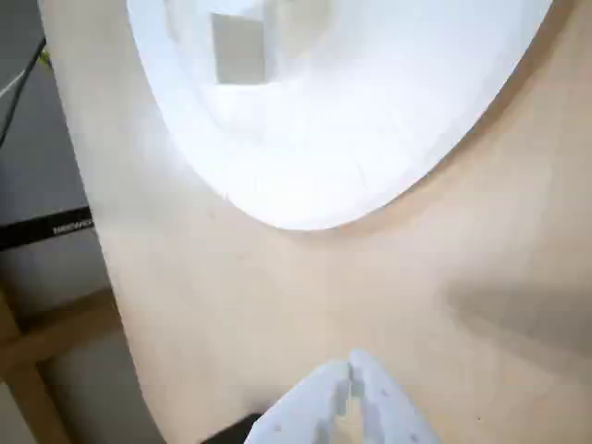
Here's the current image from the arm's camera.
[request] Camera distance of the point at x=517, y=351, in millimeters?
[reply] 144mm.
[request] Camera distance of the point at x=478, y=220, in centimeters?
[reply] It's about 14.3cm away.
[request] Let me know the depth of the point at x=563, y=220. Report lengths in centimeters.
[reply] The point at x=563, y=220 sits about 12.3cm away.
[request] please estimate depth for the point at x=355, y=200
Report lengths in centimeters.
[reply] Approximately 16.6cm.
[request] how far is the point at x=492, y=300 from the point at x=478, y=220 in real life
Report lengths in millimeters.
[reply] About 25mm, straight-line.
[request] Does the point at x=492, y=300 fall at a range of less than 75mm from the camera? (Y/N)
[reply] N
